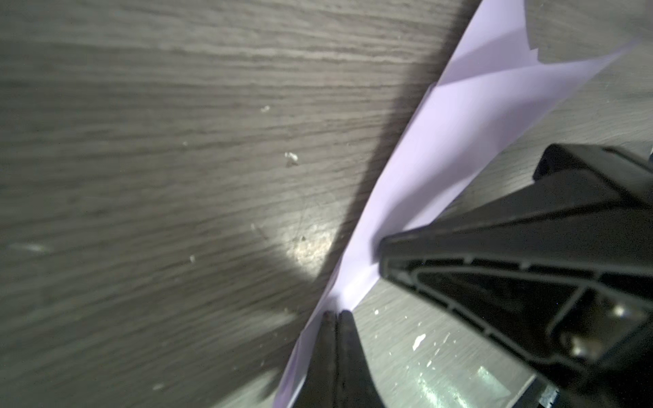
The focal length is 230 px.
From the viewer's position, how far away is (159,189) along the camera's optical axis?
0.058 m

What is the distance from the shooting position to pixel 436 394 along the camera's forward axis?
0.168m

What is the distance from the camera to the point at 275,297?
0.268 feet

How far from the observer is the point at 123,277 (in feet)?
0.191

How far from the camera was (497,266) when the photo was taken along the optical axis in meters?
0.075

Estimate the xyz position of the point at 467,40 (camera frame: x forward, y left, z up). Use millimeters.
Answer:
(94, -55, 59)

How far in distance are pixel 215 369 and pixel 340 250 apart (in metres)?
0.057

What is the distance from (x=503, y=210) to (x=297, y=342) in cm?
9.1

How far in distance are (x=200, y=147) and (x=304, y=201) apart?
0.111 ft

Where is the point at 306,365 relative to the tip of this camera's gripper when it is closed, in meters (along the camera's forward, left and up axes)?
(0.001, 0.011, -0.016)

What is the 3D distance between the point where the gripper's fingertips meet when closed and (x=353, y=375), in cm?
3.4

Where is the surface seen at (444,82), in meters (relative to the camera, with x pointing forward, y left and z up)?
(0.093, -0.044, 0.043)

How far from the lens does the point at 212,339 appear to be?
74 mm

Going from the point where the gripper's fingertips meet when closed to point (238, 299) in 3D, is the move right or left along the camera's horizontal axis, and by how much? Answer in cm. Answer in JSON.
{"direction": "left", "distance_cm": 3.1}

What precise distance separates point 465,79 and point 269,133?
0.274 feet

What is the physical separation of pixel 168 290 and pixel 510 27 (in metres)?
0.163

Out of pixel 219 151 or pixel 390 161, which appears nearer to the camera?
pixel 219 151

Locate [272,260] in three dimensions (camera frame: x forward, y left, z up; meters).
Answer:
(0.078, 0.021, -0.021)

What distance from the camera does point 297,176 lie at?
0.247 ft

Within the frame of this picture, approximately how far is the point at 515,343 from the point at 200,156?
12.3 cm

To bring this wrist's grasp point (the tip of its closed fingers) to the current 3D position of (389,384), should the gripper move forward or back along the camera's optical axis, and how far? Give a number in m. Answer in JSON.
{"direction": "forward", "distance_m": 0.039}

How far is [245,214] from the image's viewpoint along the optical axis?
0.229 ft

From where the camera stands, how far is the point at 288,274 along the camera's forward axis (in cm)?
8.2

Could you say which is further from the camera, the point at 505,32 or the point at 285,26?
the point at 505,32

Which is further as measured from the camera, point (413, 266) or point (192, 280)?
point (413, 266)
